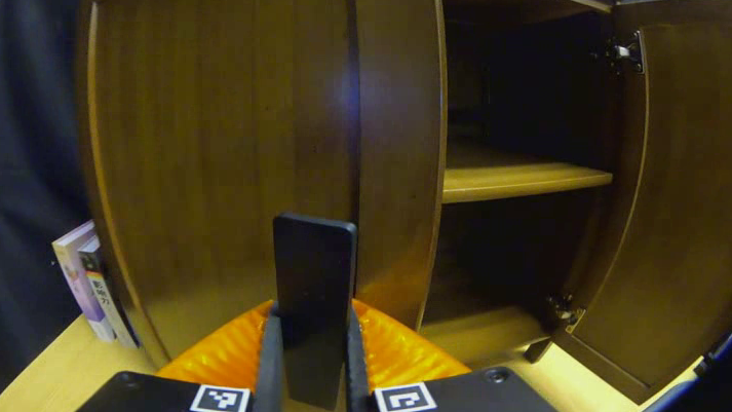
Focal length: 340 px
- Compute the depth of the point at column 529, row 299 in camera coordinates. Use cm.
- Around 48.9 centimeters.
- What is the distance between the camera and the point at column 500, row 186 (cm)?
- Depth: 29.2 centimeters.
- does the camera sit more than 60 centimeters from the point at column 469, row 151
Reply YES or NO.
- NO
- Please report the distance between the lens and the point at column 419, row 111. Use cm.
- Approximately 12.9 centimeters.
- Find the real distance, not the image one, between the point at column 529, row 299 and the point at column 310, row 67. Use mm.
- Roughly 533 millimeters.
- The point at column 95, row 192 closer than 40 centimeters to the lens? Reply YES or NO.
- YES
